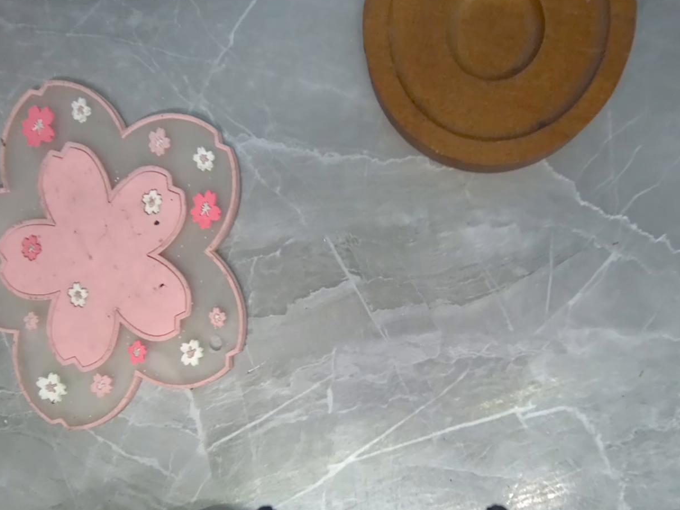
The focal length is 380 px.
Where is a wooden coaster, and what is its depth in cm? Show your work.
Position in the image: (498, 65)
Edge pixels: (371, 77), (619, 77)
Size in pixels = 619 - 371 = 248 px
Physical size ≈ 10.1 cm
Distance from the camera = focal length × physical size / size in pixels = 380 × 10.1 / 248 = 15.5 cm
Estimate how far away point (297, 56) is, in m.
0.173
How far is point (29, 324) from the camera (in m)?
0.186
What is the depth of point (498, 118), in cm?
15.8
